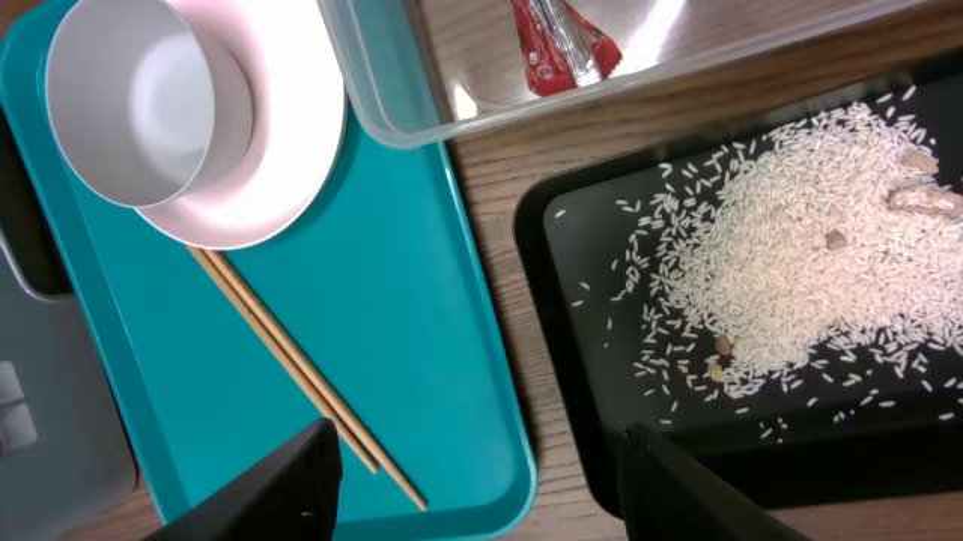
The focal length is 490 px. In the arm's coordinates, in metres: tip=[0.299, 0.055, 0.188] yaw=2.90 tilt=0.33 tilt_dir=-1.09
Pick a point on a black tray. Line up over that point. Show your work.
Black tray: pixel (884, 456)
Going straight down, the gripper lands at: (554, 270)
Error right in the image ≈ 0.173 m
Error up in the image ≈ -0.089 m
Image right, in the arm's axes = (cos(yaw), sin(yaw)) = (cos(2.90), sin(2.90)) = (-0.971, 0.239)
Image up, in the arm's axes = (-sin(yaw), cos(yaw)) = (-0.239, -0.971)
Move = error right × image right + error up × image up = 0.173 × (-0.971, 0.239) + (-0.089) × (-0.239, -0.971) = (-0.147, 0.128) m
Goal = tip + move = (0.299, 0.055) + (-0.147, 0.128) = (0.152, 0.183) m
Distance to move = √((-0.147)² + 0.128²) = 0.195 m
Lined up before the move (within 0.02 m)? 0.195 ≥ 0.02, so no
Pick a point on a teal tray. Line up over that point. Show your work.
Teal tray: pixel (366, 277)
Going straight down, the gripper lands at: (554, 270)
Error right in the image ≈ -0.118 m
Error up in the image ≈ -0.011 m
Image right, in the arm's axes = (cos(yaw), sin(yaw)) = (cos(2.90), sin(2.90)) = (-0.971, 0.239)
Image up, in the arm's axes = (-sin(yaw), cos(yaw)) = (-0.239, -0.971)
Move = error right × image right + error up × image up = -0.118 × (-0.971, 0.239) + (-0.011) × (-0.239, -0.971) = (0.117, -0.018) m
Goal = tip + move = (0.299, 0.055) + (0.117, -0.018) = (0.416, 0.037) m
Distance to move = √(0.117² + (-0.018)²) = 0.118 m
Lined up before the move (within 0.02 m)? 0.118 ≥ 0.02, so no
